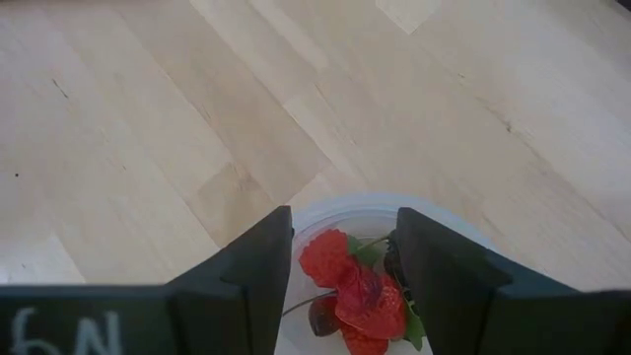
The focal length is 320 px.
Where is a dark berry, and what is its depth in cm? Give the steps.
Pixel: (322, 315)
Edge pixels: (319, 296), (326, 335)
Size in the image = sqrt((326 - 319)^2 + (335 - 296)^2) = 40 px
Actual size: about 2.1 cm
Depth = focal length * actual size / size in the image = 320 * 2.1 / 40 = 16.8 cm
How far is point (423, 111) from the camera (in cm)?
20.1
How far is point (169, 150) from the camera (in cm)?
22.4
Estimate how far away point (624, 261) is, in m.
0.173
